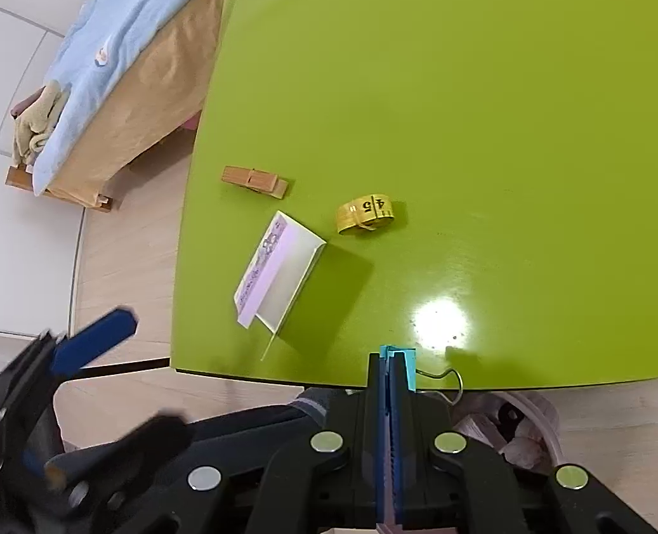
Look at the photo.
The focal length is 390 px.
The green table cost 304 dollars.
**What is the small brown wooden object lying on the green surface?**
It is a wooden clothespin.

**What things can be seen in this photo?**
Table, clothespin, tape measure, small white and purple box, binder clip, gripper, bed

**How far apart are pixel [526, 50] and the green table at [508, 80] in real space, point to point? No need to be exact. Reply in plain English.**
About 2cm, straight-line.

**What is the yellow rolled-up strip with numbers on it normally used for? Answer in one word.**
Measuring

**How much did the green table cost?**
304 dollars

